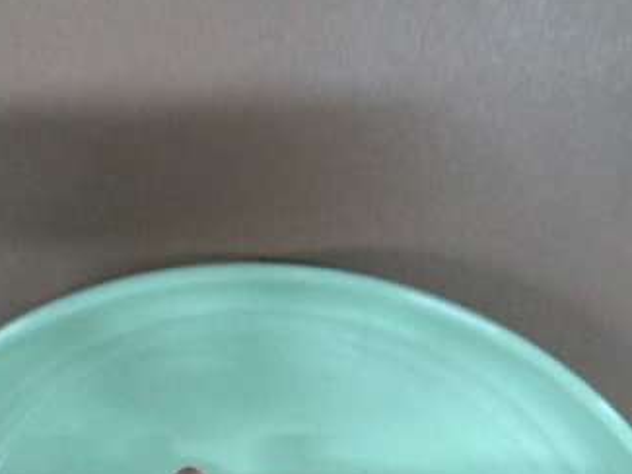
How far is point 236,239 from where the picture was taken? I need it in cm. Maybe 16.5 cm.
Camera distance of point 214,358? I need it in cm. Point 214,358 sits about 16.4 cm away.
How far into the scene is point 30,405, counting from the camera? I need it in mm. Somewhere near 162 mm.
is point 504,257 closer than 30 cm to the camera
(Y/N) Y.
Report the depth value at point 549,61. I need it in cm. The camera is 16.0 cm from point 549,61.
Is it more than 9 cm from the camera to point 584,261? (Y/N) Y.
